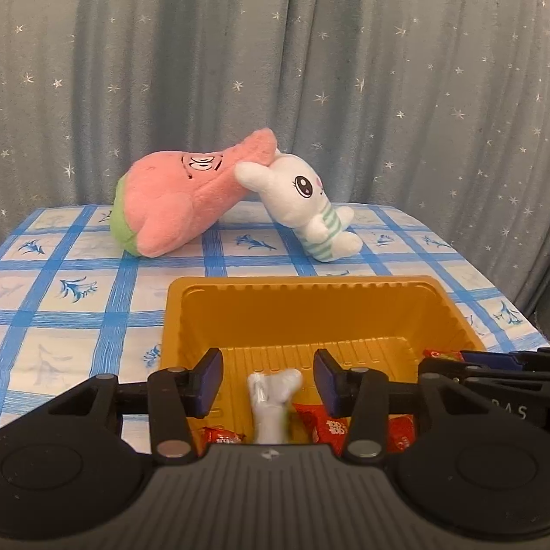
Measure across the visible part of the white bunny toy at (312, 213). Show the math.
Real size ≈ 15.9 cm
Endpoints: (266, 166), (353, 254)
Size in pixels = √((353 − 266)² + (254 − 166)²) = 124 px
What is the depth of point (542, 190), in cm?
78.3
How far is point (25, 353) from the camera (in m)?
0.25
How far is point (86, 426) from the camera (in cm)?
6.1
